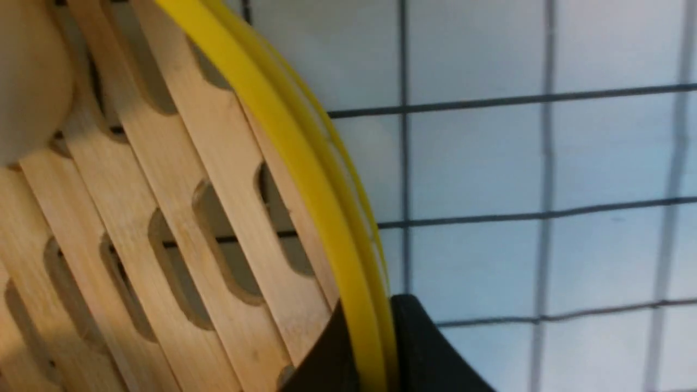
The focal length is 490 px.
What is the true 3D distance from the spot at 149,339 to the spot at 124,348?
0.8cm
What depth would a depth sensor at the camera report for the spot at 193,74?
12.7cm
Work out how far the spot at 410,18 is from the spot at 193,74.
6.9cm
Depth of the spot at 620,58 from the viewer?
16.2cm
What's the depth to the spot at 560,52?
16.0cm
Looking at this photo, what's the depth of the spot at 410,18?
15.5cm
